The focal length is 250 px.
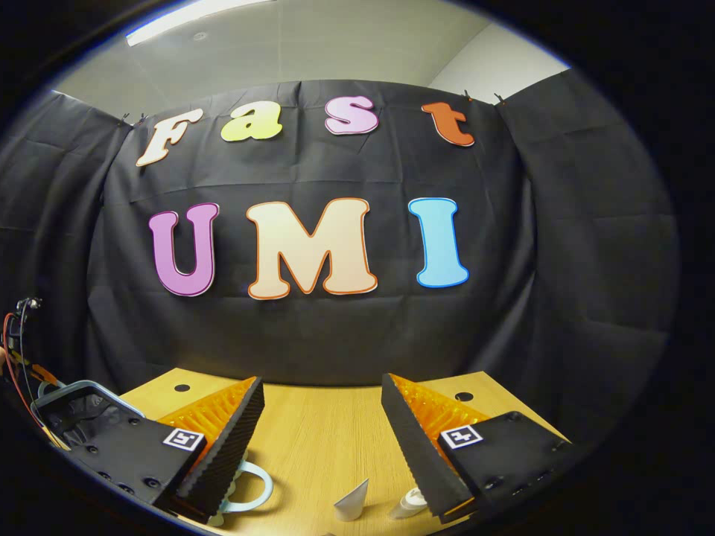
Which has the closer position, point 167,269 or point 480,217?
point 167,269

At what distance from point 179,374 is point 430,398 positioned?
86.5 cm

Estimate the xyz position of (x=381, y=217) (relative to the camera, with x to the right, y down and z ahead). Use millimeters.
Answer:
(74, -167, 687)

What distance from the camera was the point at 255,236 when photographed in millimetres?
626

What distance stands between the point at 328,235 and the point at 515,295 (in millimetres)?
707

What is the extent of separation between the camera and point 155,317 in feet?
1.865

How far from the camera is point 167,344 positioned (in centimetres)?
57.9

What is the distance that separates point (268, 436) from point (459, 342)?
63.3 cm

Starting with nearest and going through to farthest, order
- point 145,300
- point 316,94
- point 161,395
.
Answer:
1. point 161,395
2. point 145,300
3. point 316,94

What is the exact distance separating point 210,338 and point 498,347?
0.988 meters

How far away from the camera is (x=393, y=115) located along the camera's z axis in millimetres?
726

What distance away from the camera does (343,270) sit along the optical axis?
2.147ft

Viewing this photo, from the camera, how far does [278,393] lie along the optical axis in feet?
1.945

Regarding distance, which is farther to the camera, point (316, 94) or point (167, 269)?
point (316, 94)

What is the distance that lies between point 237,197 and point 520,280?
1.013 metres

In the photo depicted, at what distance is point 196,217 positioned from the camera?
0.596m

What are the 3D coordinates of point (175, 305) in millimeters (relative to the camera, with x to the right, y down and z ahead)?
(-565, 133, 580)

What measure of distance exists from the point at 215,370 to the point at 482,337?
2.968 ft

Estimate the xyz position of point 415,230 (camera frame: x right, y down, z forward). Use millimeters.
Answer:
(176, -126, 691)

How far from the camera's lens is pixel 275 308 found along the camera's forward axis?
24.78 inches

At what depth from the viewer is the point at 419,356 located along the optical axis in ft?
2.221

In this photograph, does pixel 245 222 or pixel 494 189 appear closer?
pixel 245 222

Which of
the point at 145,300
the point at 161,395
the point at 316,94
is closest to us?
the point at 161,395
